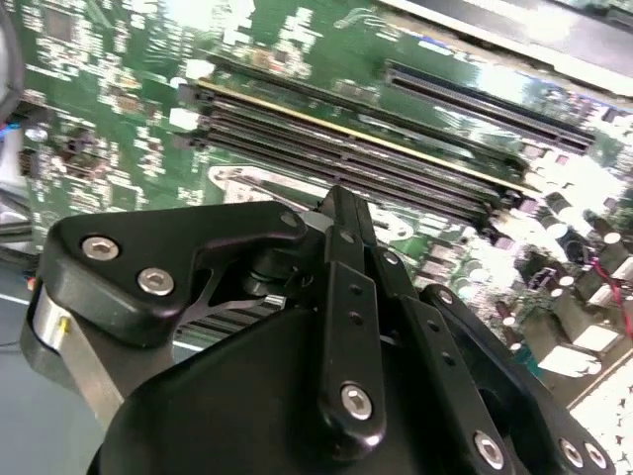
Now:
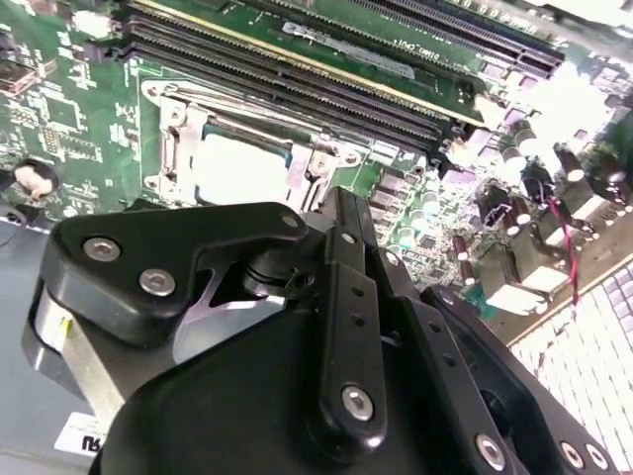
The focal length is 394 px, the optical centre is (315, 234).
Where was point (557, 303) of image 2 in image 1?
[610, 362]
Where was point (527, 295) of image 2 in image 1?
[578, 355]
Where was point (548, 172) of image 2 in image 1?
[583, 237]
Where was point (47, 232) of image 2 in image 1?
hidden
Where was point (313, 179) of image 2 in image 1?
hidden
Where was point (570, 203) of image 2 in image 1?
[604, 264]
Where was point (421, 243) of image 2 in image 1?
hidden
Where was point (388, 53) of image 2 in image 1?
[443, 138]
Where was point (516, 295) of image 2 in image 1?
[567, 356]
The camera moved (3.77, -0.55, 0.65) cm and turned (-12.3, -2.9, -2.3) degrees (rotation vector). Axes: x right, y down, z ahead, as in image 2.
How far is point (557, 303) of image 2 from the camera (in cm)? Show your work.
Same point in image 1: (610, 362)
Lens distortion: small
With the camera's turn undone = (610, 362) rotated by (12.3, 2.9, 2.3) degrees = (623, 288)
Parallax in x = 623 − 557 = 66 px
Pixels from centre = 623 − 315 = 308 px
Depth = (focal length × move right − pixels from centre × move ahead) ÷ parallax = (394 × 3.77 − 308 × 0.65) ÷ 66 = (1485.38 − 200.2) ÷ 66 = 1285.18 ÷ 66 = 19.5 cm
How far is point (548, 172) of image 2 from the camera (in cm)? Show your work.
Same point in image 1: (583, 237)
Lens distortion: small
With the camera's turn undone = (583, 237) rotated by (12.3, 2.9, 2.3) degrees = (620, 162)
Parallax in x = 620 − 548 = 72 px
Pixels from centre = 620 − 315 = 305 px
Depth = (focal length × move right − pixels from centre × move ahead) ÷ parallax = (394 × 3.77 − 305 × 0.65) ÷ 72 = (1485.38 − 198.25) ÷ 72 = 1287.13 ÷ 72 = 17.9 cm
